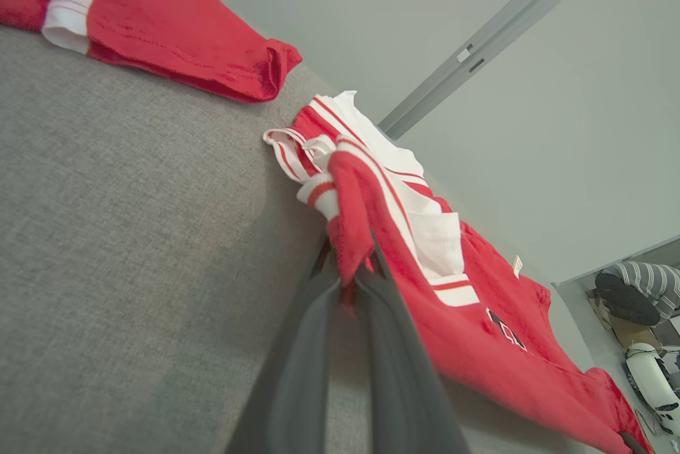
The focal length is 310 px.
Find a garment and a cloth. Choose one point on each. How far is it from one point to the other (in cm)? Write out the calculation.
Garment: pixel (657, 279), depth ≈ 212.2 cm
Cloth: pixel (629, 304), depth ≈ 219.6 cm
Gap across the image ≈ 24.7 cm
Depth gap = 219.6 - 212.2 = 7.4 cm
Distance = √(gap across the image² + depth gap²) = √(24.7² + 7.4²) = 25.8 cm
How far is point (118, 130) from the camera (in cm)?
14.4
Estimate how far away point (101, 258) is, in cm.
11.6
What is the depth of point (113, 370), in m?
0.10
